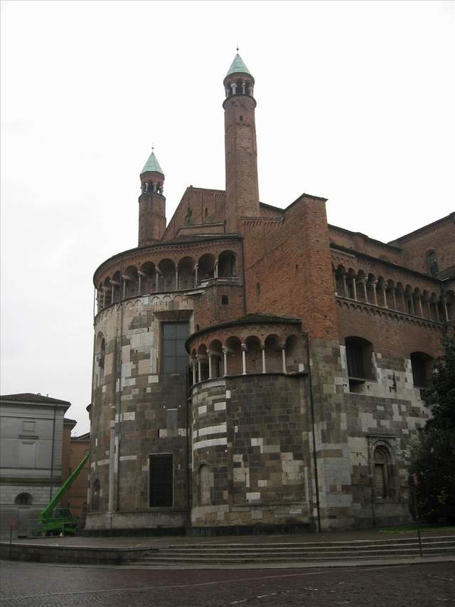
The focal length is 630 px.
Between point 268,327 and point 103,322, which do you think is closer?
point 268,327

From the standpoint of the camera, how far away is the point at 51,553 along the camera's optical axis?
22578 millimetres

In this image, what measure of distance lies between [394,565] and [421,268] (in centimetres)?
2915

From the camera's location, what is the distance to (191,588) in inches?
512

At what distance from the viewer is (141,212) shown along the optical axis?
45062mm

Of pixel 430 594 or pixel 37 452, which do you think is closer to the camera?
pixel 430 594

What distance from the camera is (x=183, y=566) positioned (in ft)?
60.4

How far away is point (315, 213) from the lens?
29.0m

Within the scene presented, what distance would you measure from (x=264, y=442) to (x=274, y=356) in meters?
3.85

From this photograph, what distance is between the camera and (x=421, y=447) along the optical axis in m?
26.8

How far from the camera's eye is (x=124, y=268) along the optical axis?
35.3 m

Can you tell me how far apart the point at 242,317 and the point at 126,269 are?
7.43 m

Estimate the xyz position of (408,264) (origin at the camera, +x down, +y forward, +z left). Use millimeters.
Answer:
(-2623, 42375, -12139)

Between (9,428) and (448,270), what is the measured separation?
36.0 meters

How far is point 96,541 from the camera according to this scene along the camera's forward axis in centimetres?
2728

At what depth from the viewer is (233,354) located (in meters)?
28.3

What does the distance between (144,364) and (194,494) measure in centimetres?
794

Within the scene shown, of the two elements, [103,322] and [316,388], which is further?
[103,322]

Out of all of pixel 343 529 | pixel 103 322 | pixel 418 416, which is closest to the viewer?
pixel 343 529

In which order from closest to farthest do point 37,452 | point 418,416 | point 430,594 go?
1. point 430,594
2. point 418,416
3. point 37,452

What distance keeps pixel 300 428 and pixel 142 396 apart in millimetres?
9943

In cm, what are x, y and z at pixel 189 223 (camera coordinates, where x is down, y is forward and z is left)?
(-529, 4197, 253)

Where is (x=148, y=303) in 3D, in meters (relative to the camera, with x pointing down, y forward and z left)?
(0.00, 34.31, 4.27)
